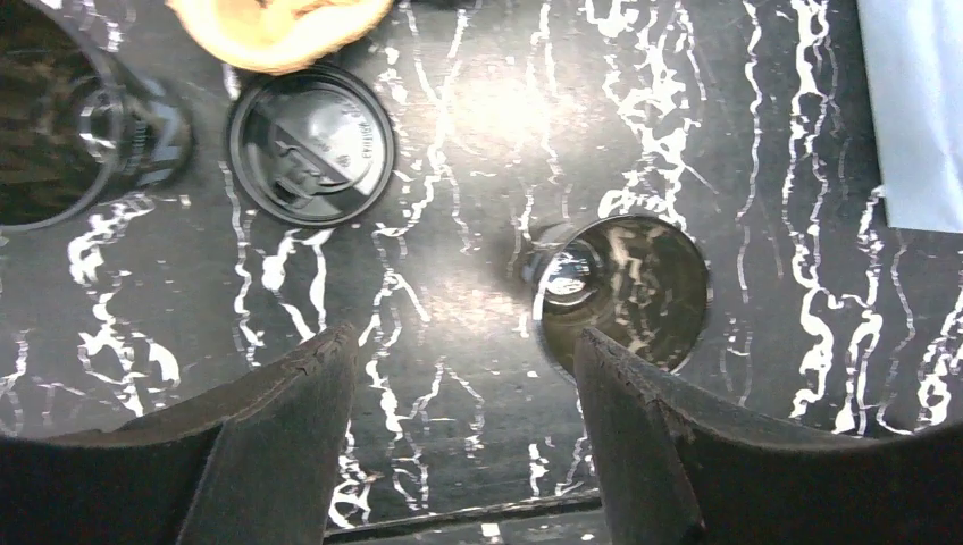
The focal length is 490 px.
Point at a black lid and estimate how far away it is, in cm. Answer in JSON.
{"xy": [309, 125], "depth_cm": 28.5}
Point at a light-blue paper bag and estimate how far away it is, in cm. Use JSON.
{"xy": [911, 27], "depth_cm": 27.8}
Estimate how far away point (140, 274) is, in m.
0.290
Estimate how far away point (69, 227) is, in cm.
28.0
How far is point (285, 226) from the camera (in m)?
0.295
